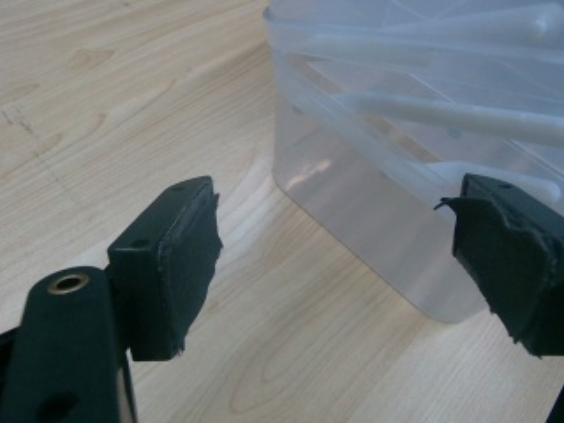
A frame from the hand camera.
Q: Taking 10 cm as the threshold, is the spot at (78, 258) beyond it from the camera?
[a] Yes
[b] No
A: a
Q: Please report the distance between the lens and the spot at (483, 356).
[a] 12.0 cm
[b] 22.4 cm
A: b
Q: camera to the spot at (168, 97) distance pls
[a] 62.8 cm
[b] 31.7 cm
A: b
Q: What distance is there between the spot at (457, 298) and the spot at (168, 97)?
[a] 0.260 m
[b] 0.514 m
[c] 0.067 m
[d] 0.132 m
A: a
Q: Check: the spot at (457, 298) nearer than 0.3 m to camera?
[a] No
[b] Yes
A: b
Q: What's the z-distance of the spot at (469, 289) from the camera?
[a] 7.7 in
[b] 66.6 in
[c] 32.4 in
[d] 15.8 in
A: a
